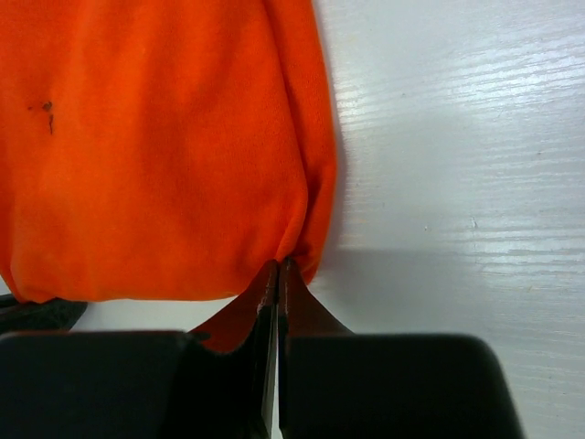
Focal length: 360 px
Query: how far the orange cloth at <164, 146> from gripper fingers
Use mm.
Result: About 70 mm.
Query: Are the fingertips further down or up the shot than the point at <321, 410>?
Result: Up.
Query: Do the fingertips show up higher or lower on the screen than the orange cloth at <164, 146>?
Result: Lower.
